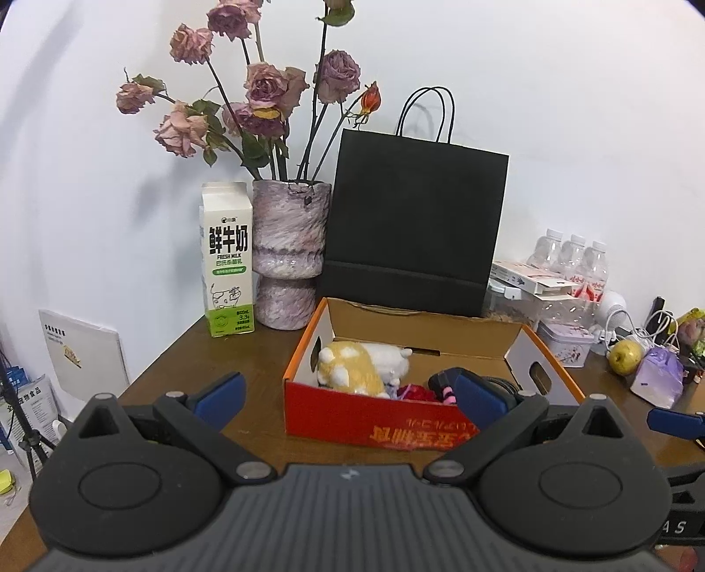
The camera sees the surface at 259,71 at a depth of 31.8 cm.
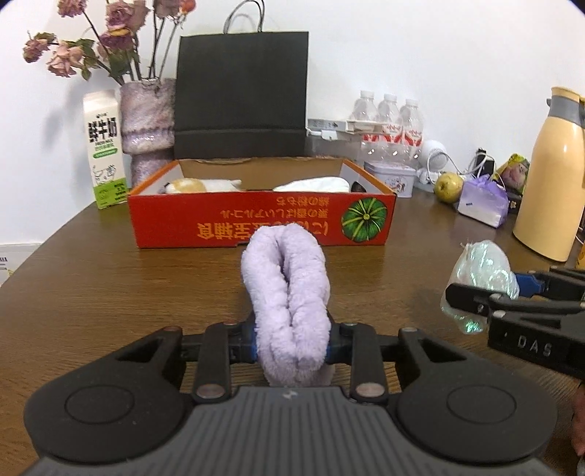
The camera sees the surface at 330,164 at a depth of 51.6 cm.
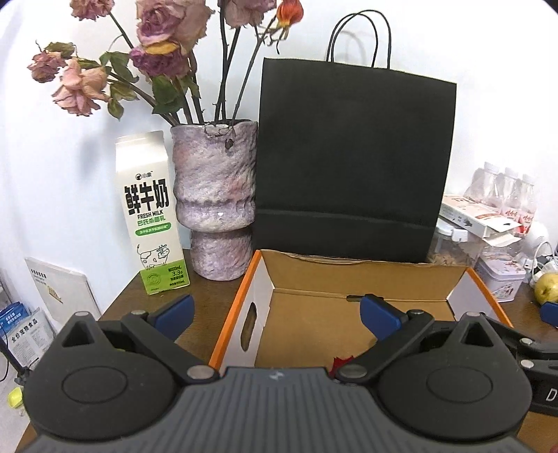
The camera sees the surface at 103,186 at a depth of 49.2 cm.
